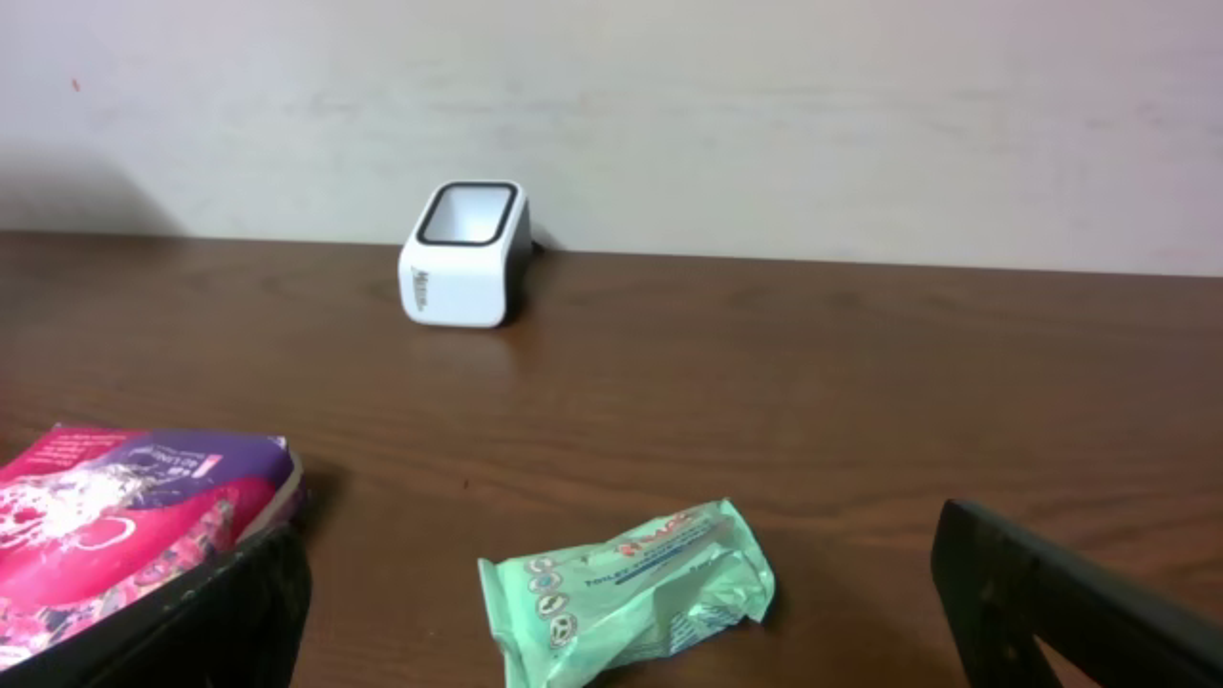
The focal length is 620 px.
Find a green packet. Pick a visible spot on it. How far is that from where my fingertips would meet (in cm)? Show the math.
Where the fingertips would meet: at (604, 569), depth: about 9.5 cm
Green packet: at (604, 604), depth: about 24.3 cm
Ahead = object depth - fingertip depth = 24.3 - 9.5 = 14.8 cm
Right of the fingertips: about 0.0 cm
Down from the fingertips: about 6.9 cm
Distance = sqrt(ahead^2 + right^2 + down^2) = sqrt(14.8^2 + 0.0^2 + 6.9^2) = 16.3 cm
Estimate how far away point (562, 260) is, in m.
0.614
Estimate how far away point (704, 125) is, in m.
0.547
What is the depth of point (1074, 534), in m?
0.301
